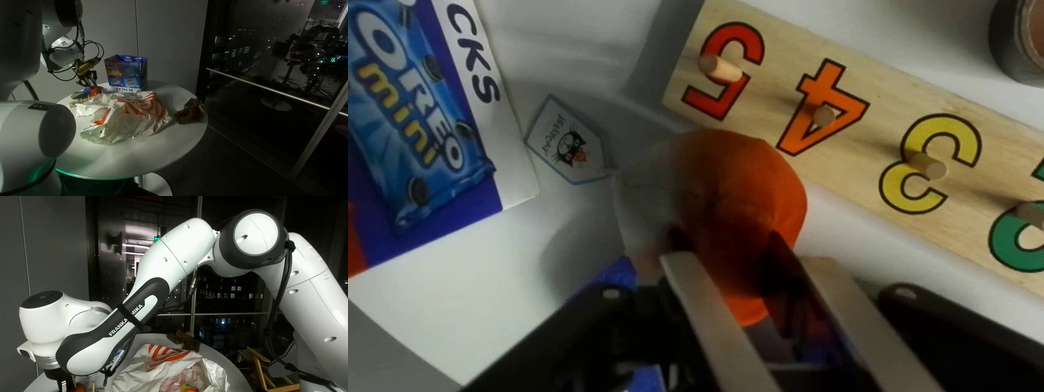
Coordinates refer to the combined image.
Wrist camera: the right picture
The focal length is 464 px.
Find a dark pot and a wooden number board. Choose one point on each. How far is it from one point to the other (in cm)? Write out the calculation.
Dark pot: pixel (1018, 36), depth ~ 15.7 cm
Wooden number board: pixel (842, 137), depth ~ 19.6 cm
Difference in the image plane ~ 5.2 cm
Depth difference = 19.6 - 15.7 = 3.9 cm
Straight-line distance = sqrt(difference in the image plane**2 + depth difference**2) = sqrt(5.2**2 + 3.9**2) = 6.5 cm
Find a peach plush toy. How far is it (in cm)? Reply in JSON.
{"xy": [749, 168], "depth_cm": 15.2}
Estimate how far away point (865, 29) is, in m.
0.191
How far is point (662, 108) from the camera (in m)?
0.228
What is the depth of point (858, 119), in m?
0.192
